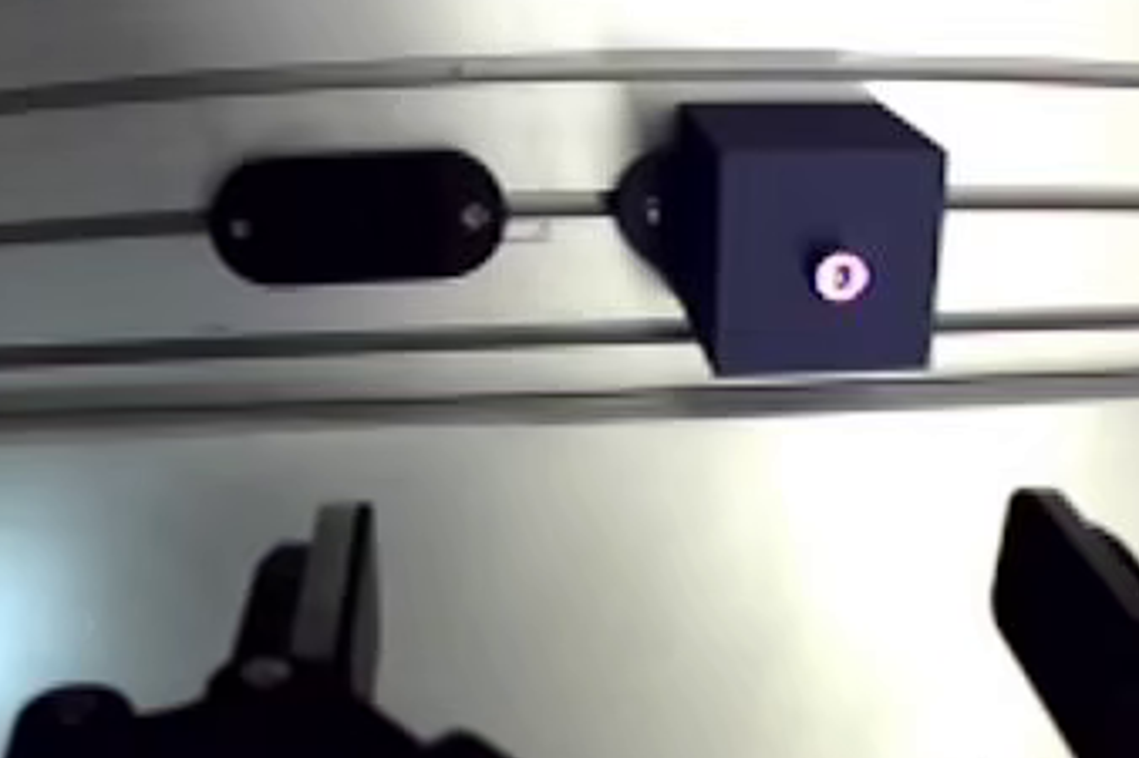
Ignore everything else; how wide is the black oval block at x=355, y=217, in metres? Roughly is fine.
0.04 m
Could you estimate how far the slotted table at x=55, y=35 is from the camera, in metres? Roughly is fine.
0.43 m
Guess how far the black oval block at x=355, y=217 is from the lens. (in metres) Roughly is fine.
0.44 m
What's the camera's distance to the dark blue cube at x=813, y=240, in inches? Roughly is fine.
15 in
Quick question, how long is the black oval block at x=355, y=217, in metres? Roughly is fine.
0.11 m
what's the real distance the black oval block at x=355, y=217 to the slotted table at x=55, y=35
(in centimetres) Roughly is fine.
13 cm
